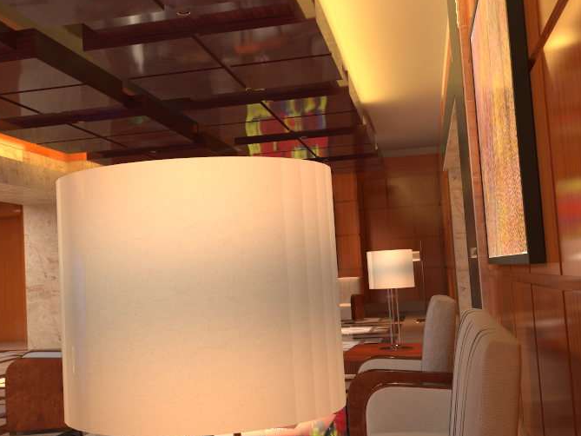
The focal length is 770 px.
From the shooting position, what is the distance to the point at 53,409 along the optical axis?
5914 mm

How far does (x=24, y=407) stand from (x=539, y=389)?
4070 mm

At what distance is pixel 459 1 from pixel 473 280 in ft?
7.49

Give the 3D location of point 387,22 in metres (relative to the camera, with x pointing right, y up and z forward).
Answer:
(1.20, 2.44, 9.65)

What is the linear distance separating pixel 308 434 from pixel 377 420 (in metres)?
1.89

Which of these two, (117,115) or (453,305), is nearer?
(453,305)

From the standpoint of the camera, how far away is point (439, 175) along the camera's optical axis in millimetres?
17334

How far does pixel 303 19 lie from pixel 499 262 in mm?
3357

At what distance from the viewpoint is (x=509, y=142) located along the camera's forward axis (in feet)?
10.8

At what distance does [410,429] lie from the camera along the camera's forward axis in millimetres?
3675

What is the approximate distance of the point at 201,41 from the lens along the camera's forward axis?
7.02m

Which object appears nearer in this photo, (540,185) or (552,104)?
(552,104)

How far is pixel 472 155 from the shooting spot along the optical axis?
6.01 metres

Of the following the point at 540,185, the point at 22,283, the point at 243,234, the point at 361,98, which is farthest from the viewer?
the point at 22,283

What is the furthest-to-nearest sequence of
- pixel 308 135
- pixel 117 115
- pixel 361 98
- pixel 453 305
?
pixel 361 98
pixel 308 135
pixel 117 115
pixel 453 305

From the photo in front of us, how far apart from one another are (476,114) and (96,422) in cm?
439

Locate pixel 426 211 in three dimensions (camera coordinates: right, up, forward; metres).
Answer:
(3.48, 0.17, 20.03)

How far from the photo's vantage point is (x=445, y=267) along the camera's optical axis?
19.2 m

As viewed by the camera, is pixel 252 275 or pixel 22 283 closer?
pixel 252 275

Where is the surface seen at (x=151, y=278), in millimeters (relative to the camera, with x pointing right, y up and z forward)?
(-141, -61, 772)

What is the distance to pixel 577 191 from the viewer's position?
2225 millimetres

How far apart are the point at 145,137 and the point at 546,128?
9297mm

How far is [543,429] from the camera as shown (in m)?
3.35
